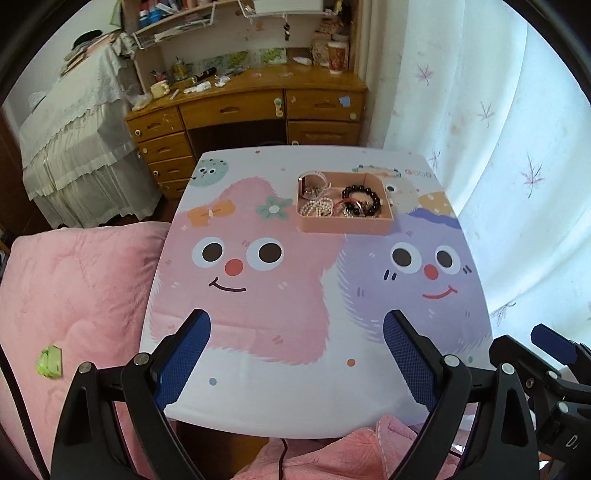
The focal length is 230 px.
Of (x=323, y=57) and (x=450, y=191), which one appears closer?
(x=450, y=191)

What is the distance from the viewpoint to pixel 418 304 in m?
0.34

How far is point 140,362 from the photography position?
0.07m

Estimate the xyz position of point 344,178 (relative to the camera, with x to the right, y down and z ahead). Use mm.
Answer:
(107, -154, 462)

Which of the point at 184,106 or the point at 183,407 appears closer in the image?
the point at 183,407

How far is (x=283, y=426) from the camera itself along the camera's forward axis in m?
0.26

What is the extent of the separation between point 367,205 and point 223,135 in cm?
116.4

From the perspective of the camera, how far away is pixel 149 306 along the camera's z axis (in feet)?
1.17

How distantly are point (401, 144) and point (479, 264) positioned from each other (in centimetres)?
43.8

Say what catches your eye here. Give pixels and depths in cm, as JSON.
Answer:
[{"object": "pink tray", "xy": [347, 225], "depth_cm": 40.4}]

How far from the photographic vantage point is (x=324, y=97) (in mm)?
782

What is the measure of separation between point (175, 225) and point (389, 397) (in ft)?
1.72

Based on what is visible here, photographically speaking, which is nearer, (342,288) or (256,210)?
(342,288)

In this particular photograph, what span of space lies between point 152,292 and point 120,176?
1058 millimetres

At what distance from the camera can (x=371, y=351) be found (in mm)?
310

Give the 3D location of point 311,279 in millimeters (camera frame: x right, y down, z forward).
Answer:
(28, 49, 378)

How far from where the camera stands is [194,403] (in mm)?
271

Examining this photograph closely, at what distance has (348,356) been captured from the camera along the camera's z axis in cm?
30.9
